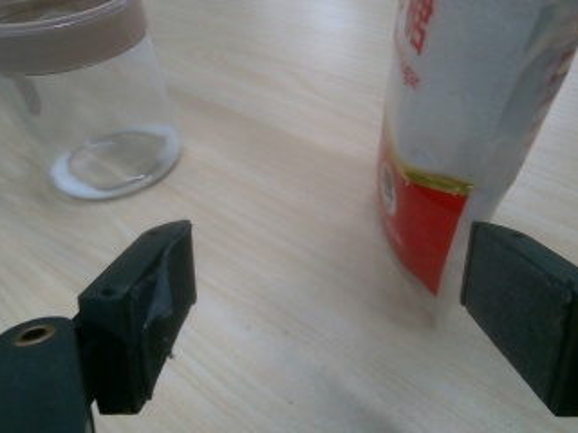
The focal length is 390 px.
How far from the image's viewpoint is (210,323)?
0.166 m

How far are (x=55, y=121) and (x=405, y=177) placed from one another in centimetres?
16.3

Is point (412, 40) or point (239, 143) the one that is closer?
point (412, 40)

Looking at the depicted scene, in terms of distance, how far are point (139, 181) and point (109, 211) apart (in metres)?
0.024

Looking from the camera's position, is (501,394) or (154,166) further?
(154,166)

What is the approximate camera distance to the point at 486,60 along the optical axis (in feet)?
0.318

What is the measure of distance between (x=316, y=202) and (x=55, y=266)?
0.135 meters

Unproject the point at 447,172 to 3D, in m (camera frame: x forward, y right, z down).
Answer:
(0.122, 0.049, -0.014)

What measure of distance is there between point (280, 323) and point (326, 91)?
19.3 centimetres

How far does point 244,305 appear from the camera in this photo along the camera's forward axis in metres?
0.172

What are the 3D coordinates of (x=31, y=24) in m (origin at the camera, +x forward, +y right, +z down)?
(0.156, -0.103, -0.077)

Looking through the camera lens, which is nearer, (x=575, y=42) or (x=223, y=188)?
(x=575, y=42)

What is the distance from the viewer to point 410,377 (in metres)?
0.147

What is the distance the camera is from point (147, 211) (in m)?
0.216

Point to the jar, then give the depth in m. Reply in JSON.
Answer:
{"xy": [71, 100], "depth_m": 0.180}

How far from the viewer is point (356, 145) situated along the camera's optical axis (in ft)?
0.811

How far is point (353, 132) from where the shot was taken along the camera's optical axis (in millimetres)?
257

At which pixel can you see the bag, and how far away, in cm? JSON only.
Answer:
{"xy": [461, 116], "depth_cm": 10.9}

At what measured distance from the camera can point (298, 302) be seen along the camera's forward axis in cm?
17.2
